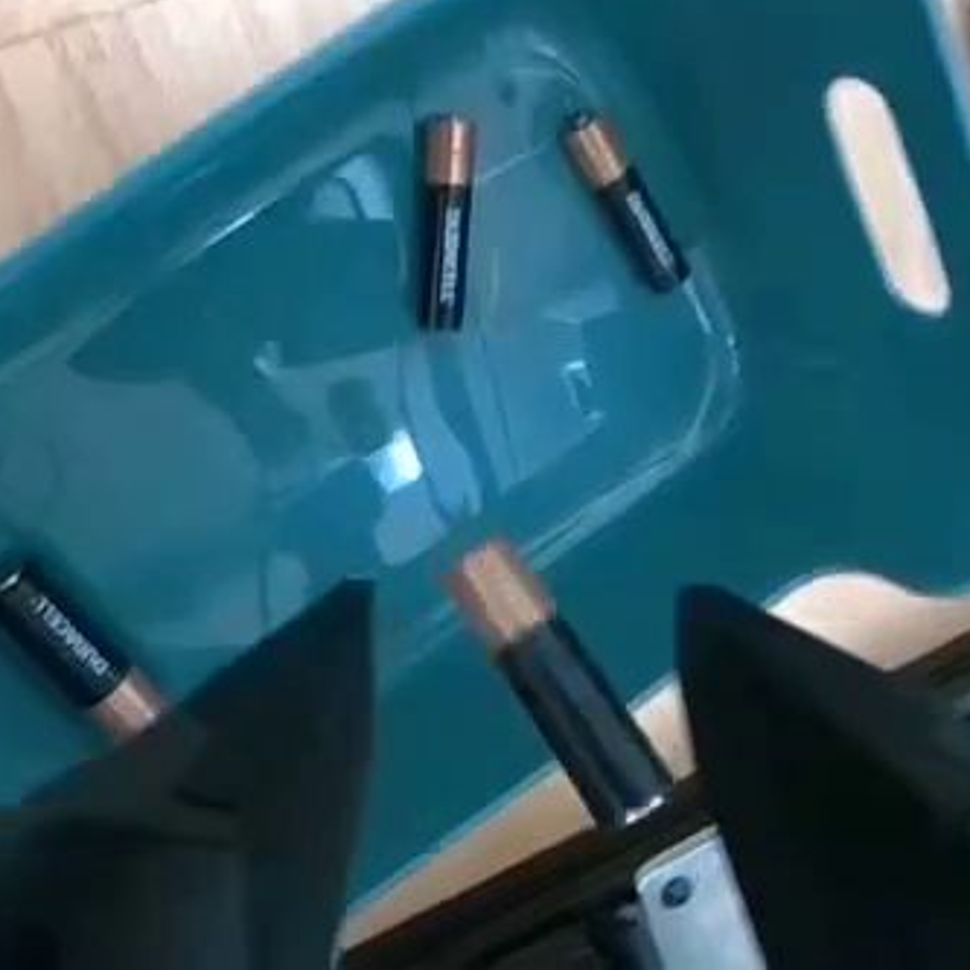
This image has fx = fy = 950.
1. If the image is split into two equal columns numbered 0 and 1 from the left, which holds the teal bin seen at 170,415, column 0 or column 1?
column 0
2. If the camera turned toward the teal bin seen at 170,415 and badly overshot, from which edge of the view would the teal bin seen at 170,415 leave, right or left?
right
